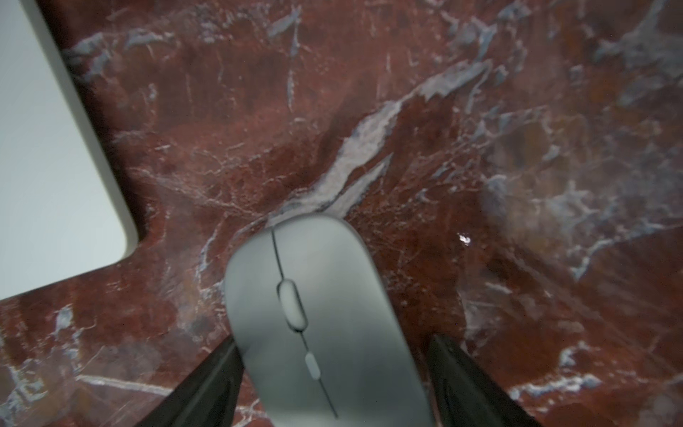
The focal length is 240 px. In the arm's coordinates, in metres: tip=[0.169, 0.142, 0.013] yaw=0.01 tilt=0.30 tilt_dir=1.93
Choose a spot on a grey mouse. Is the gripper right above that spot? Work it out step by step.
Grey mouse: at (321, 341)
Where the gripper would land: (337, 346)
Offset right in the picture ~ -0.004 m
Offset up in the picture ~ 0.009 m
Picture right, in the arm's axes = (cos(yaw), sin(yaw)) = (cos(0.01), sin(0.01)) = (1.000, 0.010)
Picture up, in the arm's axes = (-sin(yaw), cos(yaw)) = (-0.010, 1.000)
Move = offset right * picture right + offset up * picture up = -0.004 * (1.000, 0.010) + 0.009 * (-0.010, 1.000) = (-0.004, 0.009) m
Goal = tip + move = (0.169, 0.142) + (-0.004, 0.009) = (0.165, 0.151) m
Length of the move = sqrt((-0.004)**2 + 0.009**2) = 0.010 m
Lined up (within 0.02 m)? 0.010 < 0.02, so yes
